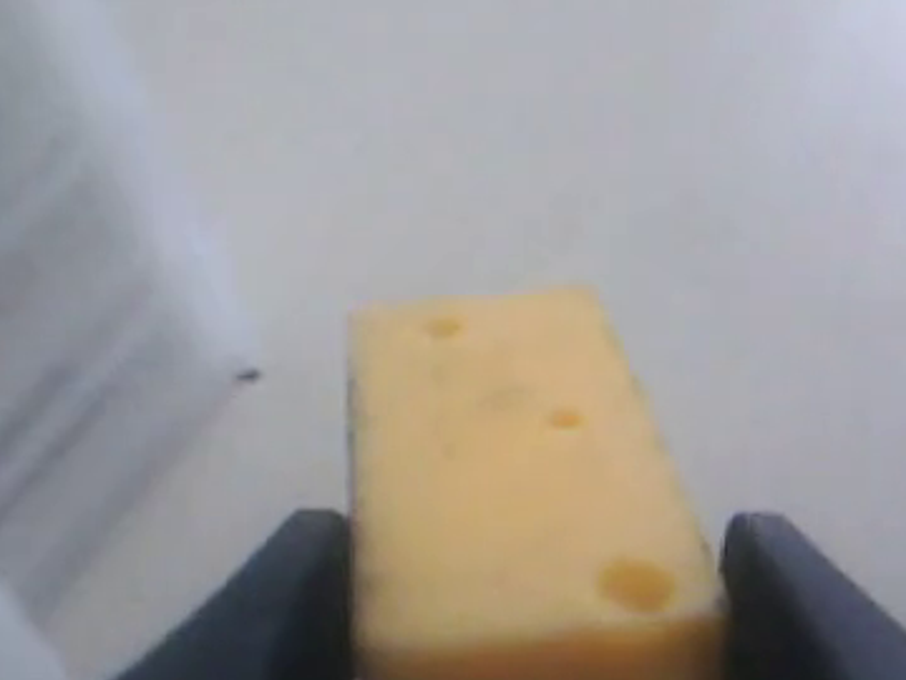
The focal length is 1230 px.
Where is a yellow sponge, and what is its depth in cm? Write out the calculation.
Position in the image: (527, 525)
Edge pixels: (352, 592), (713, 562)
Apparent size = √((713 - 352)² + (592 - 562)²) = 362 px
Real size ≈ 3.2 cm
Depth = focal length · real size / apparent size = 1230 · 3.2 / 362 = 10.9 cm
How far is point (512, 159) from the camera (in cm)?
60.9
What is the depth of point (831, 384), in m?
0.498
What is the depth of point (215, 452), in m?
0.511
